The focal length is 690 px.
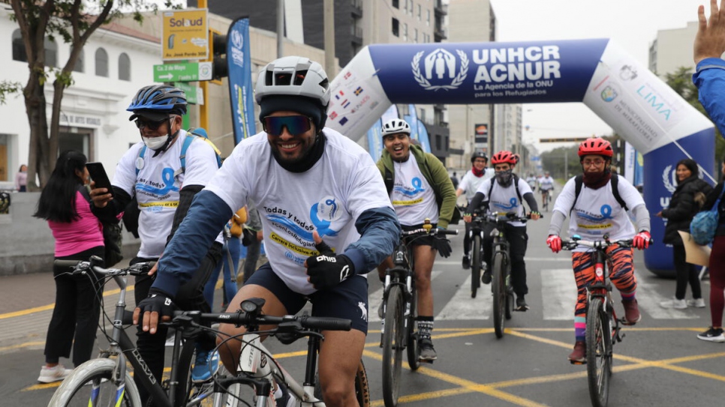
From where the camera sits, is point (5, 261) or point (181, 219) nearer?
point (181, 219)

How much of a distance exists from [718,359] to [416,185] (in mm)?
3018

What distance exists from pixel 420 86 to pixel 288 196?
8545mm

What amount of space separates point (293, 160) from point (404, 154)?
3.40 metres

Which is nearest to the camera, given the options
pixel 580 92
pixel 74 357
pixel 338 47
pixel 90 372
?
pixel 90 372

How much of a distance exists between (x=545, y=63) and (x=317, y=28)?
42683 millimetres

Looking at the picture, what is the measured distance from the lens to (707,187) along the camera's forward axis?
841 cm

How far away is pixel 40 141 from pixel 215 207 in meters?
10.7

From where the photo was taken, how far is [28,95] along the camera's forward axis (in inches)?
462

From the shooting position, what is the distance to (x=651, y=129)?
1027cm

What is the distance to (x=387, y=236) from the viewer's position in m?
2.67

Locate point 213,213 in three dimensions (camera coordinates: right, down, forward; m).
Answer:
(-0.60, 0.04, 2.77)

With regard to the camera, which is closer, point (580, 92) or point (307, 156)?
point (307, 156)

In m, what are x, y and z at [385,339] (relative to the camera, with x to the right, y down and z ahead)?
(0.15, 0.91, 4.61)

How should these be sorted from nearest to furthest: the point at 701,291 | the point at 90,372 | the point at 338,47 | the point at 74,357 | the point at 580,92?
the point at 90,372, the point at 74,357, the point at 701,291, the point at 580,92, the point at 338,47

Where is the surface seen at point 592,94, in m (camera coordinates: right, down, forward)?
(3.59, -1.70, 10.76)

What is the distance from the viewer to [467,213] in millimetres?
8891

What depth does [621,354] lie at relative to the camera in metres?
6.15

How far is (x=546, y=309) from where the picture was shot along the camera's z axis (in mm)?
8336

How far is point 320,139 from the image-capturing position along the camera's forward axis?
9.59 feet

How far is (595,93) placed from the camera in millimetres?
10688

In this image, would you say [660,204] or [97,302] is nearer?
[97,302]

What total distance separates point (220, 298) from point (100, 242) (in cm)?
339
